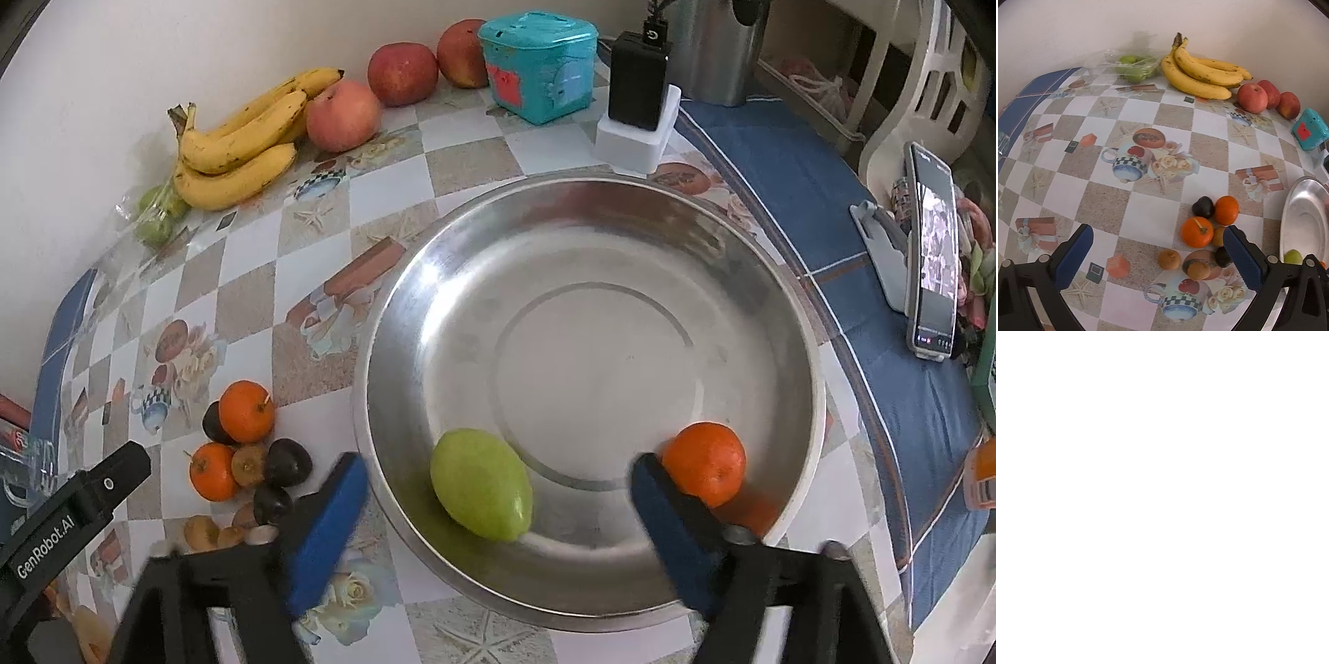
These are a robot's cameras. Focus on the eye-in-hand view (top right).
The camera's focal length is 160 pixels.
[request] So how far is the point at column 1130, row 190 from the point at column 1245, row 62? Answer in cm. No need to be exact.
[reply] 43 cm
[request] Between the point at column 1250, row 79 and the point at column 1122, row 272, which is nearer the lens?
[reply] the point at column 1122, row 272
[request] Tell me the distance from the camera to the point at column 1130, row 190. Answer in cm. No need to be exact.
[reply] 20 cm
